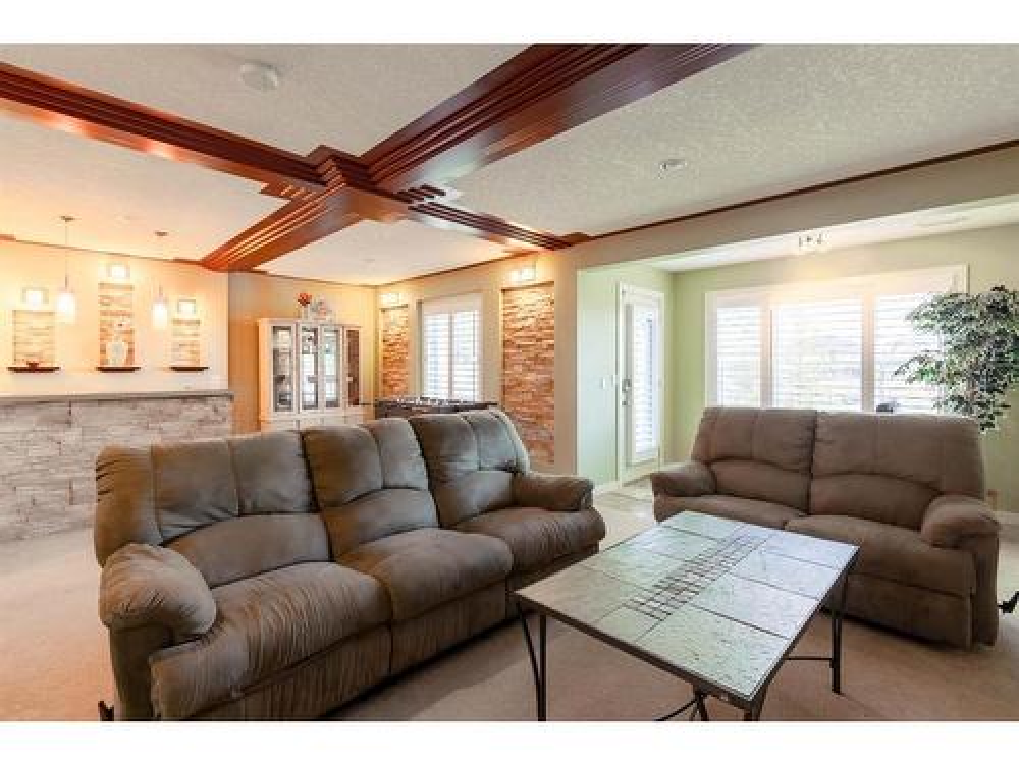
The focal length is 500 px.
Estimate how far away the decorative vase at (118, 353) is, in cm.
517.2
